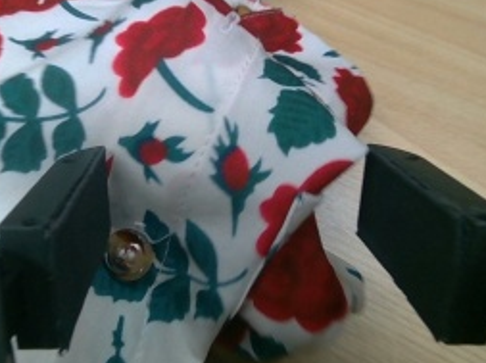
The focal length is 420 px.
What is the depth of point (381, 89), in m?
0.17
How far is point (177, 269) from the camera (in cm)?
10.8
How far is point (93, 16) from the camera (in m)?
0.16
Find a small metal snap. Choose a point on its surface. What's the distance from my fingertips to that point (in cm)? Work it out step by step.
Where the fingertips would meet: pixel (230, 168), depth ≈ 11.2 cm
Small metal snap: pixel (131, 254), depth ≈ 10.7 cm
Ahead = object depth - fingertip depth = 10.7 - 11.2 = -0.5 cm
Right of the fingertips ≈ -2.6 cm
Down from the fingertips ≈ 2.2 cm
Total distance = sqrt(ahead^2 + right^2 + down^2) = sqrt((-0.5)^2 + (-2.6)^2 + 2.2^2) = 3.4 cm
